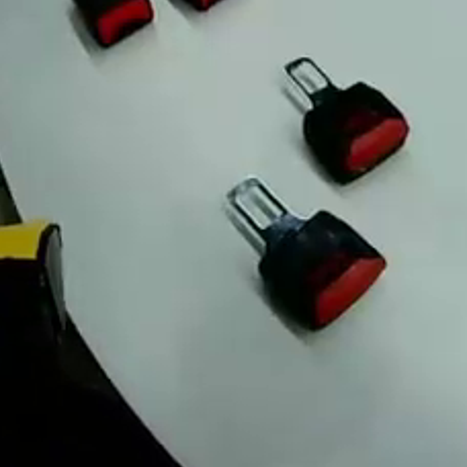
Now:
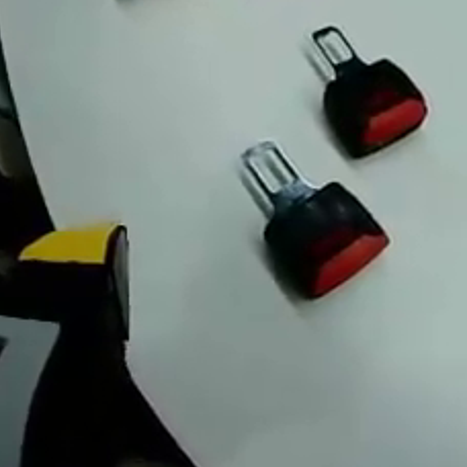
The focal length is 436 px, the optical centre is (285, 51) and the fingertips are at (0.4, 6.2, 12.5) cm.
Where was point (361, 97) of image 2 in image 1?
[340, 122]
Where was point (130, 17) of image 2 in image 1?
[104, 71]
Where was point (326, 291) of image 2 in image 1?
[330, 321]
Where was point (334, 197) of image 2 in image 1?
[324, 226]
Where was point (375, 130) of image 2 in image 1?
[358, 154]
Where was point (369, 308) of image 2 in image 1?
[375, 332]
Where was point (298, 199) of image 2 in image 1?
[288, 232]
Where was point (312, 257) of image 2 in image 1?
[309, 287]
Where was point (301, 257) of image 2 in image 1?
[298, 289]
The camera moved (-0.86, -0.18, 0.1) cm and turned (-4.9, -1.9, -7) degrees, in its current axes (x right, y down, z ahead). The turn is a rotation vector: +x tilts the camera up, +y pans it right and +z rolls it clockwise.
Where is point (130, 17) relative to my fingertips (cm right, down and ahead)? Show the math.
Match in image 1: (104, 71)
Lens distortion: too large to triangulate
Depth ≈ 30.3 cm
Right of the camera ≈ -11.4 cm
Down from the camera ≈ -2.5 cm
From the fingertips = (right, down, depth) − fingertips = (-11.4, -2.5, 30.3) − (0.4, 6.2, 12.5) = (-11.8, -8.7, 17.8) cm
Is that point where the fingertips would close? no
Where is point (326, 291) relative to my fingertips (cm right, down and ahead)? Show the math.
Match in image 1: (330, 321)
Lens distortion: too large to triangulate
Depth ≈ 19.2 cm
Right of the camera ≈ 2.0 cm
Down from the camera ≈ 11.9 cm
From the fingertips = (right, down, depth) − fingertips = (2.0, 11.9, 19.2) − (0.4, 6.2, 12.5) = (1.6, 5.7, 6.7) cm
Is that point where the fingertips would close? no
